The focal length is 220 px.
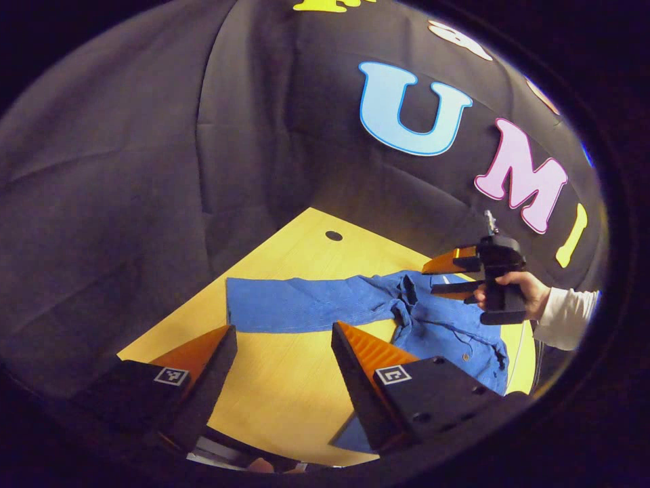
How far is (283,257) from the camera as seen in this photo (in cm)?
50.6

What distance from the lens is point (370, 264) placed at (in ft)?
1.930

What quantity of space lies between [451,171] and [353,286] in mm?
487

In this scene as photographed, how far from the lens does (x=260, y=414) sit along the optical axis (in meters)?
0.193

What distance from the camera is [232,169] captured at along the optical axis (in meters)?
0.600

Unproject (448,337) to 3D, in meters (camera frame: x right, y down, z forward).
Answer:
(0.296, 0.232, 0.397)

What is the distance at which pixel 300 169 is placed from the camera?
2.265ft

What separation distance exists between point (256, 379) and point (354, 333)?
21.7 cm

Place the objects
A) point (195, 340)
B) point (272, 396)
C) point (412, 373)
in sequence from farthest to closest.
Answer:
1. point (272, 396)
2. point (195, 340)
3. point (412, 373)

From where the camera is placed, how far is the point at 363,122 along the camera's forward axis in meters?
0.533

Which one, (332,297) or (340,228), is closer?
(332,297)

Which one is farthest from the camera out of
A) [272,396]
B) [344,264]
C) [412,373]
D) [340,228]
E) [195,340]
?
[340,228]

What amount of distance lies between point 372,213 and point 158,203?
25.98 inches

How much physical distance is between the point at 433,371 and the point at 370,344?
1.85 inches

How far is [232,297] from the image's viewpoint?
359mm

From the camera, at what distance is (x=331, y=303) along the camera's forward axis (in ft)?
1.382

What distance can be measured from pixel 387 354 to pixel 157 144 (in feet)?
1.966

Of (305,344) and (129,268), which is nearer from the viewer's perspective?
(305,344)

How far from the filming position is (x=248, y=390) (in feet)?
0.721

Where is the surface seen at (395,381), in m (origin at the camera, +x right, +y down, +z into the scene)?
(0.033, 0.063, 0.070)

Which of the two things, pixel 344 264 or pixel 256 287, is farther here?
pixel 344 264

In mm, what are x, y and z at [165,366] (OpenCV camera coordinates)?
(-73, 68, 67)

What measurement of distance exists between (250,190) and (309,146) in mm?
263
